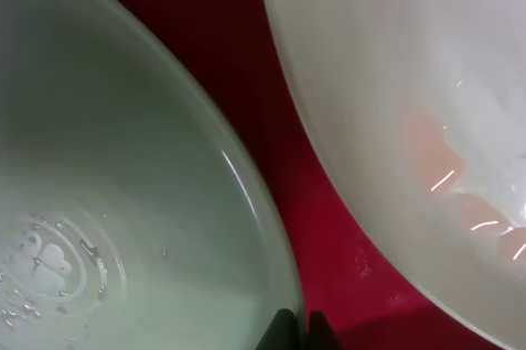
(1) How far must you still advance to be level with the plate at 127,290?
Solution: The axial distance from the jaws to the plate at 127,290 is 1.0 in.
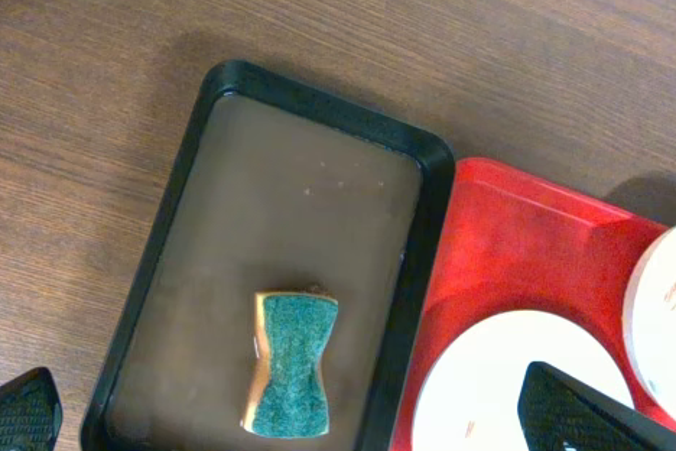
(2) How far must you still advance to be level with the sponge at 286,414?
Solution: The axial distance from the jaws to the sponge at 286,414 is 5.7 in.
